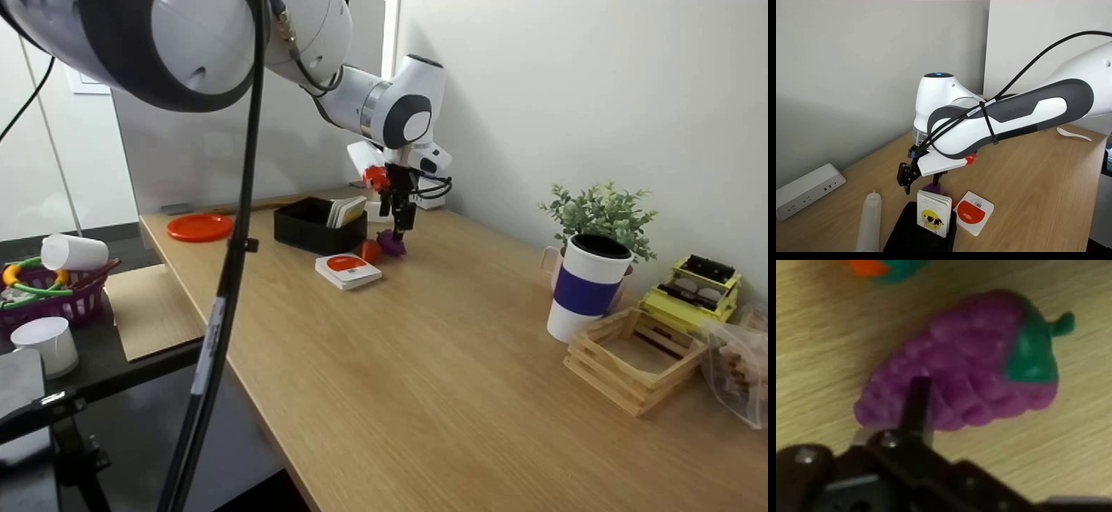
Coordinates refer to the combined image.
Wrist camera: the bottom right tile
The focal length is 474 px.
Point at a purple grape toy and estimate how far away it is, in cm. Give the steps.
Location: (963, 360)
Opposite edges: (862, 389), (1051, 342)
Span in pixels = √((1051 - 862)² + (389 - 342)²) = 195 px
Physical span ≈ 7.1 cm
Distance from the camera = focal length · physical span / span in pixels = 474 · 7.1 / 195 = 17.3 cm
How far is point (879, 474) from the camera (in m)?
0.11
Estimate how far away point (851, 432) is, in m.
0.20
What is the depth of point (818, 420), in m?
0.19
